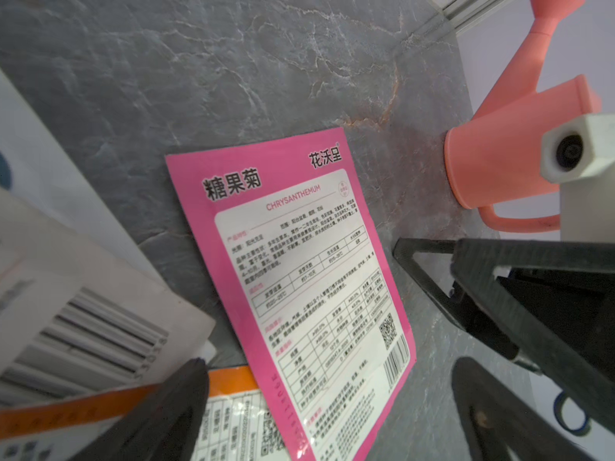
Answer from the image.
Tell me how far it is between pixel (98, 90) and the white packet at pixel (52, 302). In millimeters, please.
Approximately 67 mm.
is the white packet at pixel (52, 302) behind pixel (379, 142) depth-wise
No.
What's the depth to pixel (98, 90) in millimeters?
Approximately 95 mm.
In this picture, how far from the camera is pixel (483, 227) in millimeters?
Approximately 334 mm.
